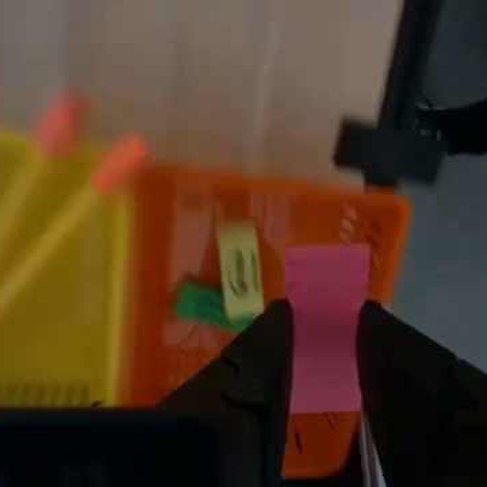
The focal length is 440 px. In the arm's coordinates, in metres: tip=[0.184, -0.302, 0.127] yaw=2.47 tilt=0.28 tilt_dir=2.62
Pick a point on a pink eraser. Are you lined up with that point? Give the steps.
Pink eraser: at (325, 322)
Going straight down, the gripper lands at: (328, 323)
Gap right in the picture ≈ -0.002 m
Gap up in the picture ≈ 0.002 m
Picture right, in the arm's axes = (cos(yaw), sin(yaw)) = (cos(2.47), sin(2.47)) = (-0.783, 0.622)
Picture up, in the arm's axes = (-sin(yaw), cos(yaw)) = (-0.622, -0.783)
Move = gap right · picture right + gap up · picture up = -0.002 · (-0.783, 0.622) + 0.002 · (-0.622, -0.783) = (0.000, -0.003) m
Goal = tip + move = (0.184, -0.302) + (0.000, -0.003) = (0.184, -0.305) m
Distance to move = √(0.000² + (-0.003)²) = 0.003 m
Lined up (within 0.02 m)? 0.003 < 0.02, so yes
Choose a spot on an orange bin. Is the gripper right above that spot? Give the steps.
Orange bin: at (318, 232)
Going straight down, the gripper lands at: (328, 323)
Gap right in the picture ≈ 0.044 m (measured in the arm's xy plane; from this camera angle, the point appears left of the landing spot)
Gap up in the picture ≈ -0.015 m (measured in the arm's xy plane; from this camera angle, the point appears above the landing spot)
Picture right, in the arm's axes = (cos(yaw), sin(yaw)) = (cos(2.47), sin(2.47)) = (-0.783, 0.622)
Picture up, in the arm's axes = (-sin(yaw), cos(yaw)) = (-0.622, -0.783)
Move = gap right · picture right + gap up · picture up = 0.044 · (-0.783, 0.622) + (-0.015) · (-0.622, -0.783) = (-0.025, 0.039) m
Goal = tip + move = (0.184, -0.302) + (-0.025, 0.039) = (0.159, -0.263) m
Distance to move = √((-0.025)² + 0.039²) = 0.046 m
Lined up (within 0.02 m)? 0.046 ≥ 0.02, so no
